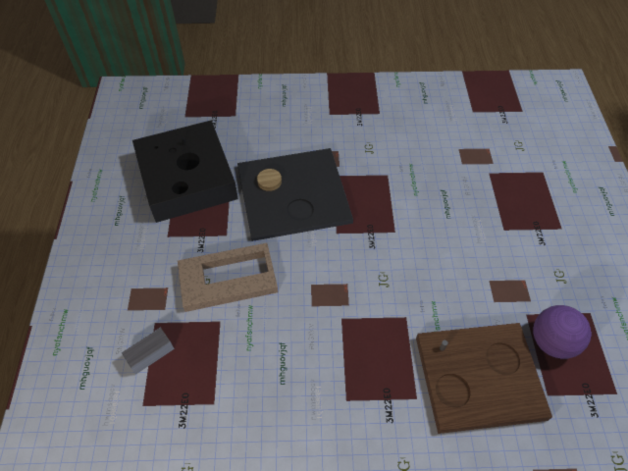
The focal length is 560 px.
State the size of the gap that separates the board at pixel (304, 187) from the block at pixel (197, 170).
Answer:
Around 0.9 cm.
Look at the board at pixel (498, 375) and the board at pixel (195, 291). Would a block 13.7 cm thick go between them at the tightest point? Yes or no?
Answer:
Yes.
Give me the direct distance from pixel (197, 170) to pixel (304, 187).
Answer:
Around 16.4 cm.
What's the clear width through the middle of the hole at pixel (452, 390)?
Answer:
Around 4.2 cm.
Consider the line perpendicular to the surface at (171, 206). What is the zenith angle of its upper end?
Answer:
Around 90 degrees.
